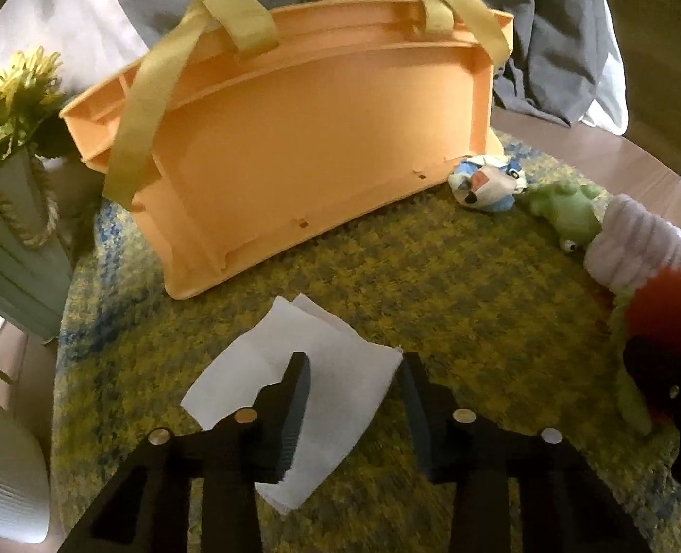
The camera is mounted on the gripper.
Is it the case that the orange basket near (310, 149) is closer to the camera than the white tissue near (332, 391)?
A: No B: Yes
A
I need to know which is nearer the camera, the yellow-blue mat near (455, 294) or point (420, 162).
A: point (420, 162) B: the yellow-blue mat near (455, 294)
B
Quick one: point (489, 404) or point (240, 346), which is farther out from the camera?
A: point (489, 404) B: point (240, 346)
B
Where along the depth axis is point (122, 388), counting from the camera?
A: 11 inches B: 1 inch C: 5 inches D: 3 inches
C
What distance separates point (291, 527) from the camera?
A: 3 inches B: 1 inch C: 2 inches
A
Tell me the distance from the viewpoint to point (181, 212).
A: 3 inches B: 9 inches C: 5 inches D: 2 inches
C
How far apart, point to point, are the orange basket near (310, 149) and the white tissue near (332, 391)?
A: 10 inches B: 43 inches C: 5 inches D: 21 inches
C
